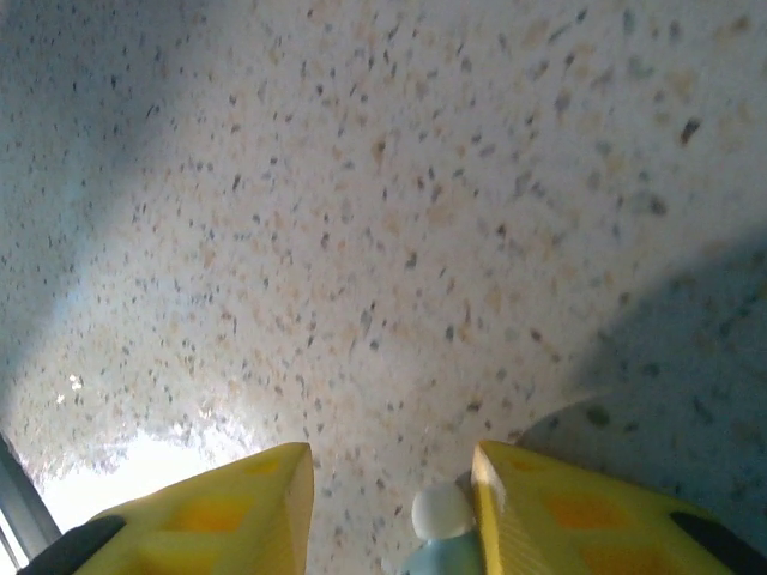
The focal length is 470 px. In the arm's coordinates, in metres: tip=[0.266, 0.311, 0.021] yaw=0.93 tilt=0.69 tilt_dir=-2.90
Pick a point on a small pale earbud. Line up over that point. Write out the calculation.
Small pale earbud: at (441, 516)
Going straight down, the gripper lands at: (418, 449)
Error right in the picture ≈ 0.008 m
Error up in the picture ≈ -0.012 m
Picture right, in the arm's axes = (cos(yaw), sin(yaw)) = (cos(0.93), sin(0.93)) = (0.598, 0.802)
Picture up, in the arm's axes = (-sin(yaw), cos(yaw)) = (-0.802, 0.598)
Move = error right × picture right + error up × picture up = 0.008 × (0.598, 0.802) + (-0.012) × (-0.802, 0.598) = (0.014, -0.001) m
New position = tip + move = (0.266, 0.311) + (0.014, -0.001) = (0.280, 0.310) m
Distance to move = √(0.014² + (-0.001)²) = 0.014 m
Already lined up (within 0.02 m)? 0.014 < 0.02, so yes
